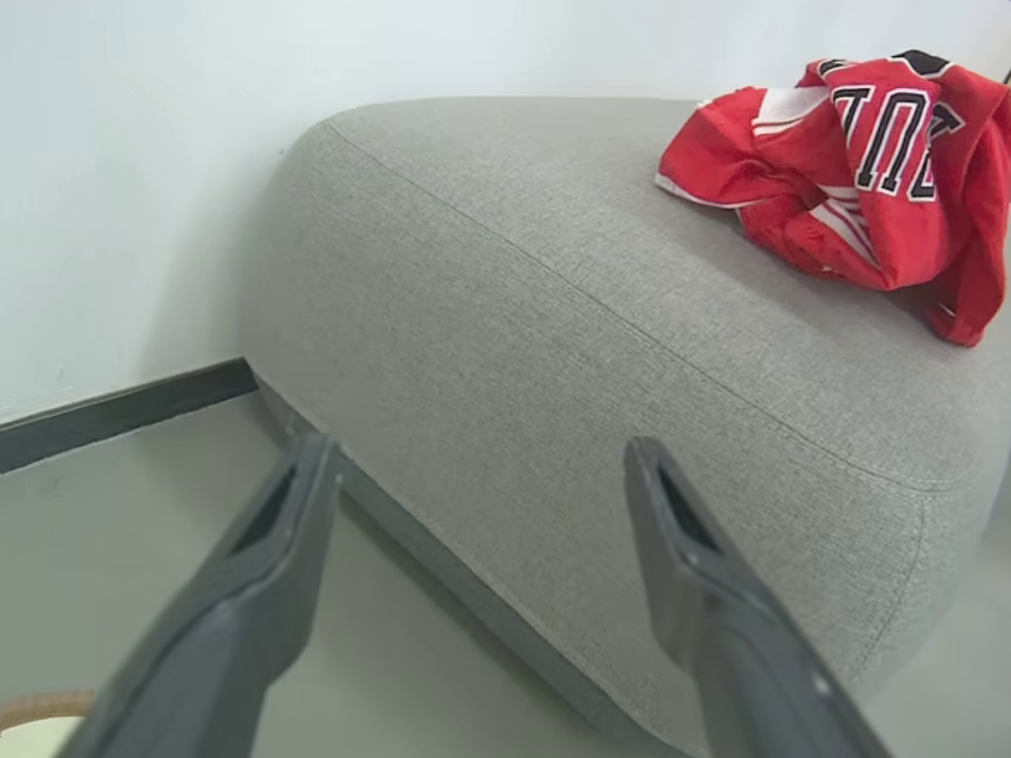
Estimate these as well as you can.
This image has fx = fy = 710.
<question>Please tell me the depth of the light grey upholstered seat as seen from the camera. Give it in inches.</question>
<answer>17 inches</answer>
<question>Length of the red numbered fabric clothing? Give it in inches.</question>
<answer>7 inches</answer>
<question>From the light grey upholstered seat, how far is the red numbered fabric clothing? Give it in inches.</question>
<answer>7 inches</answer>
